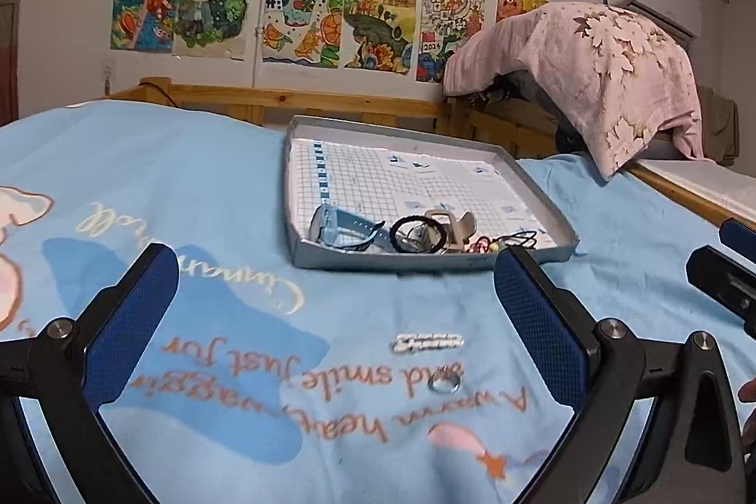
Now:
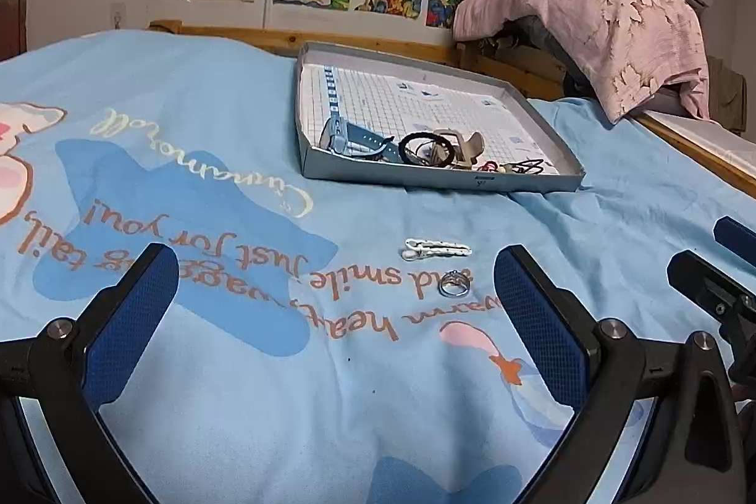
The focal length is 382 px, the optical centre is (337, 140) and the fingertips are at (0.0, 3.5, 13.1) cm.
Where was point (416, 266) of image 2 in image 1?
[407, 361]
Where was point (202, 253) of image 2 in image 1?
[194, 362]
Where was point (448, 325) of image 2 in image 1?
[437, 427]
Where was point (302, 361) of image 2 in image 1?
[294, 467]
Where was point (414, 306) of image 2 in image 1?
[405, 406]
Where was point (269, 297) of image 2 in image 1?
[261, 407]
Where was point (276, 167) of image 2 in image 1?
[265, 260]
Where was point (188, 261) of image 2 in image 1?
[180, 372]
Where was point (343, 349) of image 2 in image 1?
[335, 450]
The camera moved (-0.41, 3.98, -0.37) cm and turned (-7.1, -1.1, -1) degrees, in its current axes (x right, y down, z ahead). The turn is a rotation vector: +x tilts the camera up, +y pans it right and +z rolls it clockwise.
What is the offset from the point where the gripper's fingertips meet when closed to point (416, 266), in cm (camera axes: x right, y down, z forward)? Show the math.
Match in image 1: (407, 361)
Lens distortion: too large to triangulate
Estimated depth ≈ 25.8 cm
Right of the camera ≈ 5.7 cm
Down from the camera ≈ 9.0 cm
From the fingertips = (right, down, depth) - fingertips = (5.7, 9.0, 25.8) - (0.0, 3.5, 13.1) = (5.7, 5.5, 12.7) cm
Would the fingertips close on that exact spot? no
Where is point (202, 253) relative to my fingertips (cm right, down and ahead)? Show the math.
Match in image 1: (194, 362)
Lens distortion: too large to triangulate
Estimated depth ≈ 20.9 cm
Right of the camera ≈ -7.9 cm
Down from the camera ≈ 6.7 cm
From the fingertips = (right, down, depth) - fingertips = (-7.9, 6.7, 20.9) - (0.0, 3.5, 13.1) = (-7.9, 3.2, 7.8) cm
Would the fingertips close on that exact spot? no
